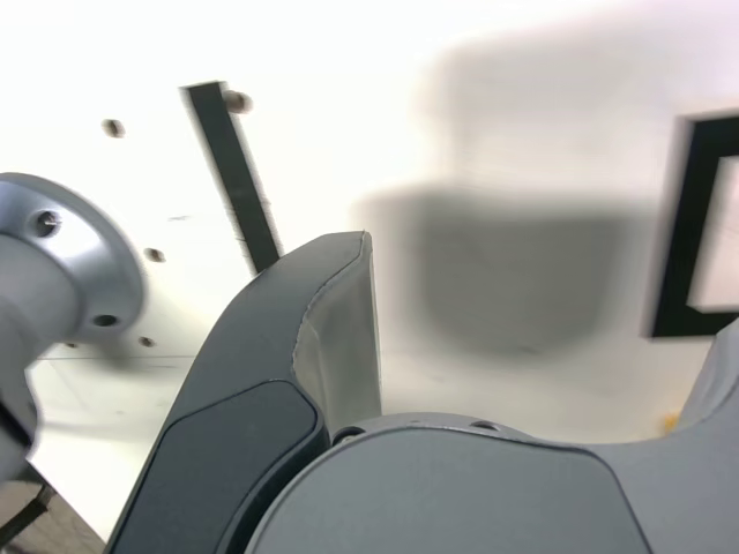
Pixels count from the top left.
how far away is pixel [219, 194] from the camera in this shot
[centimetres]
I'd say 21.2 centimeters.

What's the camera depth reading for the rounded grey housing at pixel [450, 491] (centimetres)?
It's about 5.5 centimeters away.

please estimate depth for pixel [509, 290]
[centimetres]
Approximately 21.5 centimeters.

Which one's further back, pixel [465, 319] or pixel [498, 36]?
My answer is pixel [465, 319].

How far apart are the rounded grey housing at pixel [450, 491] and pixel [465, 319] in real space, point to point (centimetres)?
About 17.8 centimeters.

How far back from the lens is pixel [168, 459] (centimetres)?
6.7 centimeters or so.

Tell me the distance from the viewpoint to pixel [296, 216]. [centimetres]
Its depth is about 21.2 centimeters.

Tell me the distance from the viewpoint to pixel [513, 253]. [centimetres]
Around 20.4 centimeters.

